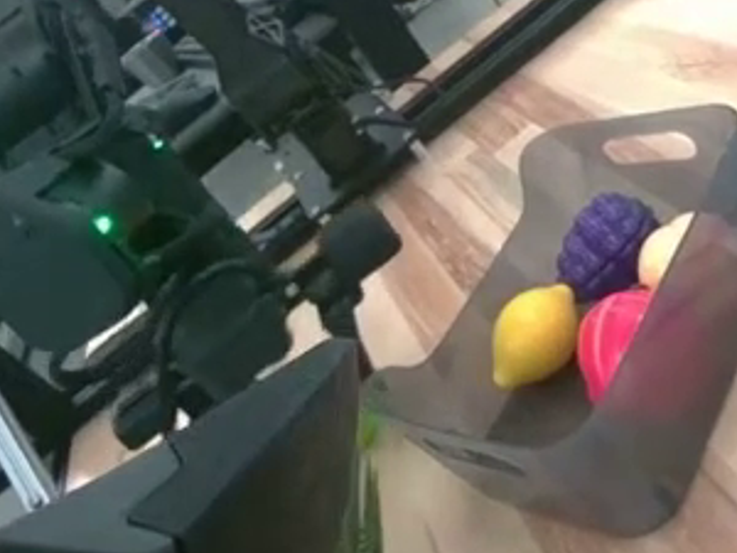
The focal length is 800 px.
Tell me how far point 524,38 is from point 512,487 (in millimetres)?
510

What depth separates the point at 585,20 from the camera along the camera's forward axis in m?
0.723

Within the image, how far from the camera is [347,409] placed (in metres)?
0.099

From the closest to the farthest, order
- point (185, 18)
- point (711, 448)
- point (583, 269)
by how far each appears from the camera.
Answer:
point (711, 448) → point (583, 269) → point (185, 18)

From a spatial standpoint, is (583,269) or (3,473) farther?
(3,473)

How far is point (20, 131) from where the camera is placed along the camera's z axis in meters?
0.394

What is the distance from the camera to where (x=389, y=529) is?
0.433m

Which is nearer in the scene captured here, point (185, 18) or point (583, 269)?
point (583, 269)

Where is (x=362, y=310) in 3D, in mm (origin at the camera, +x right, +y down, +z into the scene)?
(-2, 25, 610)

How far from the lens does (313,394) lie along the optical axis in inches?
3.44

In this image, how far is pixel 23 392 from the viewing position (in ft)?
2.490

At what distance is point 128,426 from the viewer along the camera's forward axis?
0.441 metres

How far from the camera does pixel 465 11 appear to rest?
3.253m

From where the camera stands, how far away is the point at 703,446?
0.332 metres

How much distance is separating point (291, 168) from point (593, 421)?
1.947 ft

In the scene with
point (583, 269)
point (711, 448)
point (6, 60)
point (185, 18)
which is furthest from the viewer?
point (185, 18)

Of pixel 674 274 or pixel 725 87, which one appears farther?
pixel 725 87

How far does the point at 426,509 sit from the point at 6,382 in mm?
473

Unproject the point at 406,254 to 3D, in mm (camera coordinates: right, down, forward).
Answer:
(32, -18, 629)

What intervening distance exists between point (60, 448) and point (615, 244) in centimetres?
57.1

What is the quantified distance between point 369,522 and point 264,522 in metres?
0.240

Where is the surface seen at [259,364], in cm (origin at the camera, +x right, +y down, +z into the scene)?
(-5.0, 4.2, 39.7)

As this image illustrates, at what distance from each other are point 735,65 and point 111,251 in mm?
420
